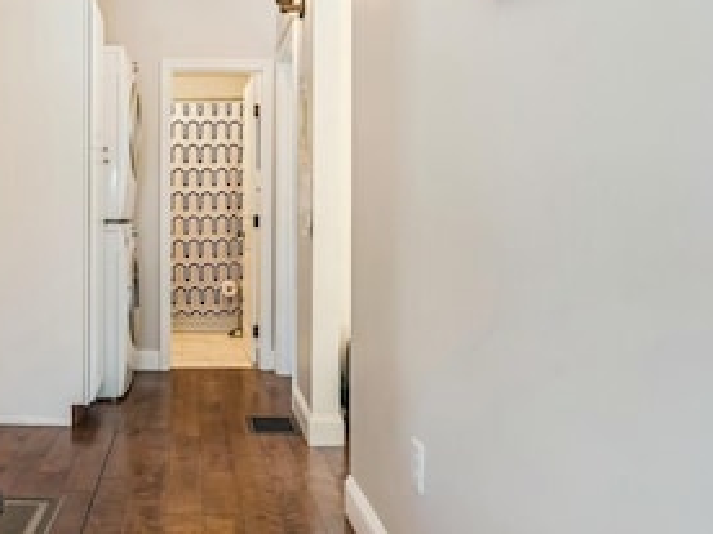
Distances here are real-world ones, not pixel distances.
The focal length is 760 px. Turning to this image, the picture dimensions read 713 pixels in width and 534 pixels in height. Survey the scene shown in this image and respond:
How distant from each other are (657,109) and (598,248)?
217mm

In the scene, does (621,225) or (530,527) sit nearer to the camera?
(621,225)

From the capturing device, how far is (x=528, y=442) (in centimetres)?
136

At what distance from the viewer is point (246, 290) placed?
5.97 metres

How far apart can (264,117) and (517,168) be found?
3.61m

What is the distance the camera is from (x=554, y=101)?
1245 millimetres

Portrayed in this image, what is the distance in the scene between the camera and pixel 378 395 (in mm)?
2318

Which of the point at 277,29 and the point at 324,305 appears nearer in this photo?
the point at 324,305

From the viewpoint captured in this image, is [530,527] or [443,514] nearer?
[530,527]

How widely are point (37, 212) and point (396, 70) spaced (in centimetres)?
211

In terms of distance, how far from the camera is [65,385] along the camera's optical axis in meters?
3.44

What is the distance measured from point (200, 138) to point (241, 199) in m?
0.66

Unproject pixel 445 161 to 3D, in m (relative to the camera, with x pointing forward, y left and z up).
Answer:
(1.71, -0.18, 0.23)

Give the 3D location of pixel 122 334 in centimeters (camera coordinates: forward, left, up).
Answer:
(395, 127, -37)

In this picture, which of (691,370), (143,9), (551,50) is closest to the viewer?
(691,370)

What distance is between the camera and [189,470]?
2923 millimetres

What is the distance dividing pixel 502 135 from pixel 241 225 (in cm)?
517

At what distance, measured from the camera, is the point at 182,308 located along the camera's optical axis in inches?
259

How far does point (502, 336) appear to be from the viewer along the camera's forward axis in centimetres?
145

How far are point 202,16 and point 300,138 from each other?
159cm

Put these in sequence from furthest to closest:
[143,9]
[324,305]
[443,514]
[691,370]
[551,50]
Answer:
[143,9]
[324,305]
[443,514]
[551,50]
[691,370]

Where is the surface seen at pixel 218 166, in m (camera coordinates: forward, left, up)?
(6.48, 1.22, 0.88)

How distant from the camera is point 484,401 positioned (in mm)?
1533
